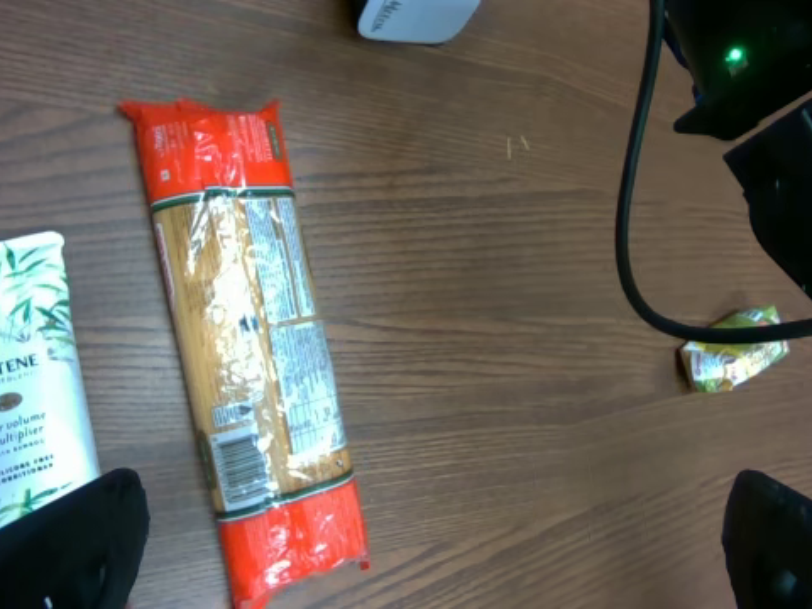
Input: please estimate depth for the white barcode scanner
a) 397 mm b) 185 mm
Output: a) 397 mm
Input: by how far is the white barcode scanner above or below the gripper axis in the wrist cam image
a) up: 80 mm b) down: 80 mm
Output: a) up: 80 mm
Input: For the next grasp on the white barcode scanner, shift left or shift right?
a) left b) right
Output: a) left
